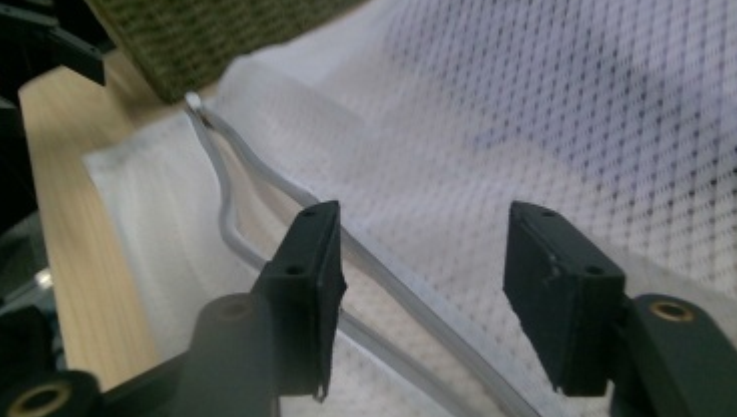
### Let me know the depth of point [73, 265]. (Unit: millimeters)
Around 271 millimeters

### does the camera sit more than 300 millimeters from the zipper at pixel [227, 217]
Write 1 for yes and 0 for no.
0

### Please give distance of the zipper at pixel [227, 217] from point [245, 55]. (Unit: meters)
Around 0.209 meters

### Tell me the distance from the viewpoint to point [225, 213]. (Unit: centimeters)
Around 26.0 centimeters

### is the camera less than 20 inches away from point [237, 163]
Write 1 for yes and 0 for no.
1

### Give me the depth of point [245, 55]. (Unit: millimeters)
Around 403 millimeters

